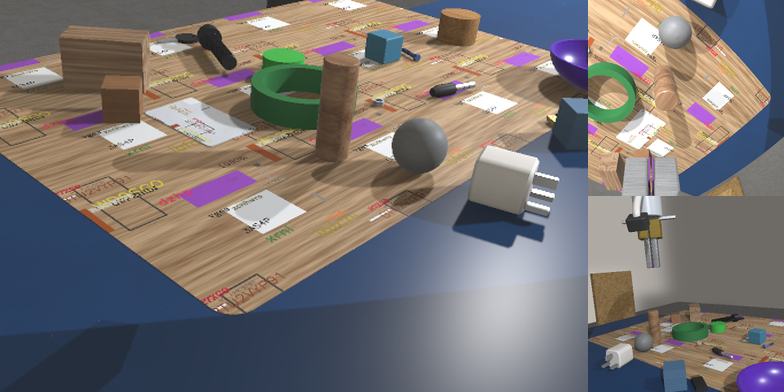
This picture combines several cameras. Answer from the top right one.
Find the distance between the cylinder at [664, 88] and the camera.
1. 393 mm
2. 212 mm
Answer: 2
What is the true 3D distance from the ball at [675, 32] to the card at [640, 129]?
1. 29 mm
2. 193 mm
3. 54 mm
4. 102 mm
Answer: 2
Report the depth value at the card at [640, 129].
1. 57 mm
2. 102 mm
3. 332 mm
4. 184 mm
Answer: 3
Find which of the point at [668, 69] and the ball at [675, 32] lies farther from the camera.
1. the ball at [675, 32]
2. the point at [668, 69]
Answer: 2
Let me know the depth of the point at [746, 160].
1. 1640 mm
2. 436 mm
3. 845 mm
Answer: 2
Estimate, in the real 3D scene, the distance from the cylinder at [664, 88] to the point at [695, 126].
1. 306 mm
2. 155 mm
Answer: 2
What is the distance between the point at [628, 86] and the point at [615, 135], measured point to point?
1. 83 mm
2. 126 mm
3. 55 mm
4. 36 mm
Answer: 2
Could you tell me how far apart the point at [746, 160] and the point at [683, 95] really are?
1. 162 mm
2. 256 mm
Answer: 2
